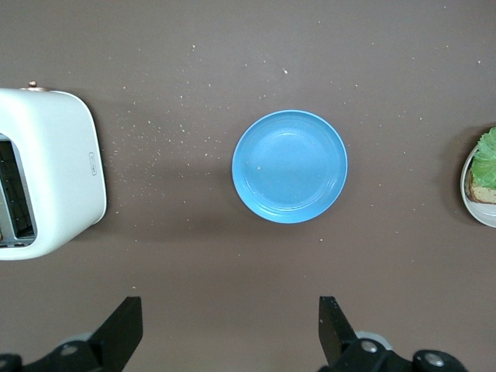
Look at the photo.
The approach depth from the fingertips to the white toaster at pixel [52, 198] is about 23 cm.
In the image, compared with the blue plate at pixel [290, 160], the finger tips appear lower.
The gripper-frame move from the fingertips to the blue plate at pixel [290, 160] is 8 cm right, 8 cm up and 37 cm forward.
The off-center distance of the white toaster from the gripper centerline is 25 cm left.
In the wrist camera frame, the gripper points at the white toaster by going up.
